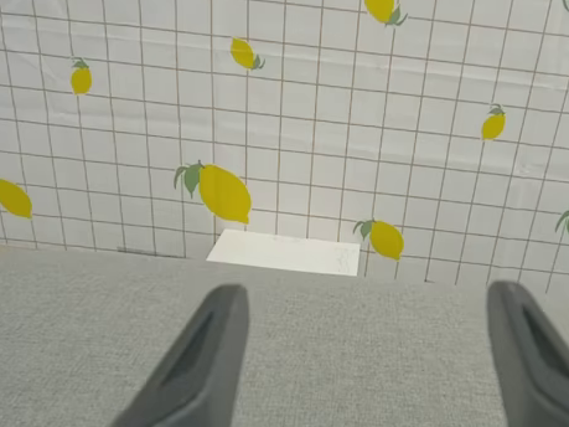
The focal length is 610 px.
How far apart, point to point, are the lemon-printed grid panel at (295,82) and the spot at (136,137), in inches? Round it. 10
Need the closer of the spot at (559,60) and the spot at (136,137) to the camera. spot at (559,60)
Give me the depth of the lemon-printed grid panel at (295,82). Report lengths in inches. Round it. 33
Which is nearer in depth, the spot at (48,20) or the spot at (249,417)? spot at (249,417)
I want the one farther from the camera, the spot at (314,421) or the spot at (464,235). spot at (464,235)
